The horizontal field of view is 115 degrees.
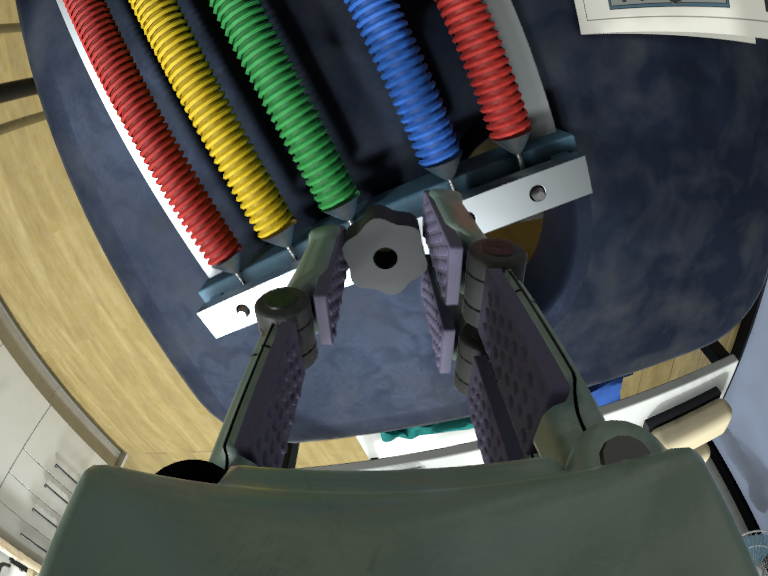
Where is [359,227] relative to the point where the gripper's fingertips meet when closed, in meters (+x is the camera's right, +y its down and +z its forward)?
(-0.009, -0.015, 0.003)

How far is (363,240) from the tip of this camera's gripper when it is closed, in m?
0.012

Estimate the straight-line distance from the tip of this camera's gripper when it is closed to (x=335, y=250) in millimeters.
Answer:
19

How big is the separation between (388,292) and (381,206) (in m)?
0.032

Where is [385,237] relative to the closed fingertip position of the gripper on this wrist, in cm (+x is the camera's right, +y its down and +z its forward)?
(0.0, -1.0, 0.0)

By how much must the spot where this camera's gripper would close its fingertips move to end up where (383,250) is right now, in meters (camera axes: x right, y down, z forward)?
(-0.001, -0.008, 0.019)

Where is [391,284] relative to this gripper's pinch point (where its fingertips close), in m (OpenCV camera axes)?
(0.002, 0.005, 0.010)

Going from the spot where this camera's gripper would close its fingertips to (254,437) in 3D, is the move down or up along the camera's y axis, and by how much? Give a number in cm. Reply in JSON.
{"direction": "down", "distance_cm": 3.3}

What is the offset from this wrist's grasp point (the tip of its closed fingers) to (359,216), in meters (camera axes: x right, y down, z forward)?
(-0.016, -0.037, 0.101)

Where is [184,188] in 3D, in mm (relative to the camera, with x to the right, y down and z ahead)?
(-122, -61, 206)

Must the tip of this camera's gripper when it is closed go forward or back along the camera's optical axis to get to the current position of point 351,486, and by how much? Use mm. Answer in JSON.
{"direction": "back", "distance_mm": 89}

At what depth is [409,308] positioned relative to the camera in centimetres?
30.2

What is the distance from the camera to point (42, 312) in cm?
120.1

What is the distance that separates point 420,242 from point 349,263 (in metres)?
0.026

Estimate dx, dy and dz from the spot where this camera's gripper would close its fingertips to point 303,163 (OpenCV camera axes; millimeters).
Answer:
(-45, -62, 70)

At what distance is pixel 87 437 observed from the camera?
60.03 inches

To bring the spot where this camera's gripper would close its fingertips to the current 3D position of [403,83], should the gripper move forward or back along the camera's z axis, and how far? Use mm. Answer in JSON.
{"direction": "forward", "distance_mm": 48}

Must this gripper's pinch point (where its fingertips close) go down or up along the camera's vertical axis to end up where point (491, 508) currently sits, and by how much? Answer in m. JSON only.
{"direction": "down", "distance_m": 0.029}

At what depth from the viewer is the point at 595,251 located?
10.80 inches

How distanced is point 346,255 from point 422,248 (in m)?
0.027
